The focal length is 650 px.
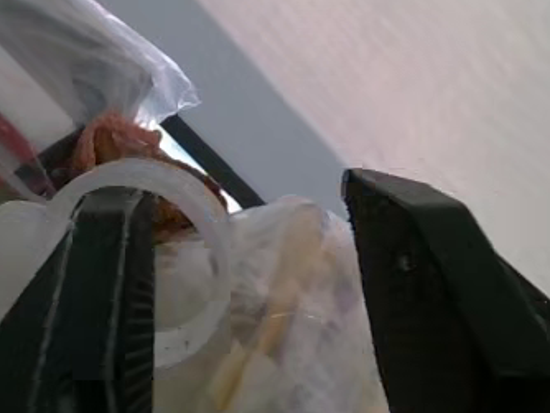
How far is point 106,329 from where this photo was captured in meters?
0.06

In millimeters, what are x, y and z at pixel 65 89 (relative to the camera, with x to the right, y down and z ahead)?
(-177, -99, 527)

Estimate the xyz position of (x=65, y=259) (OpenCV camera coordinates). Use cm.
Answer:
(-2.4, 0.6, 7.1)

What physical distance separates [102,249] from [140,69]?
54.9cm

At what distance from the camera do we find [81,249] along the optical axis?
7.2cm

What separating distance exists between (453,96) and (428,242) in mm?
743

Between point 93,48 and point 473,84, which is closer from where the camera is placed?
point 93,48

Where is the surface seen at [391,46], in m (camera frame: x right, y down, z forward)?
(0.135, -0.189, 0.788)

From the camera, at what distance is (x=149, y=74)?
1.980ft

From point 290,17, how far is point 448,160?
25.7cm

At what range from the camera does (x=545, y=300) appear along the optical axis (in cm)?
7.2

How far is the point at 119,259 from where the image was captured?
0.232 ft

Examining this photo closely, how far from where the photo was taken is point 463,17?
0.76 m

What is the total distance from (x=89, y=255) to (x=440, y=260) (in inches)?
1.50

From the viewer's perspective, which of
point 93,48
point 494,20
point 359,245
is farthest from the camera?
point 494,20

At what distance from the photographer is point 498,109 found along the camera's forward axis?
0.77m

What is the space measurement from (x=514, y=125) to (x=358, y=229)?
722mm

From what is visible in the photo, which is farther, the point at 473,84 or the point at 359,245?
the point at 473,84

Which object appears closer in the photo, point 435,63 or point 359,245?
point 359,245

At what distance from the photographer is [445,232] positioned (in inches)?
3.07

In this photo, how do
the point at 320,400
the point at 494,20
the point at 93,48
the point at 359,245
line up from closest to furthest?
the point at 359,245 < the point at 320,400 < the point at 93,48 < the point at 494,20

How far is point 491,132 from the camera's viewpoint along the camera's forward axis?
78.2 cm

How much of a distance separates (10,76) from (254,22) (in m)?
0.42
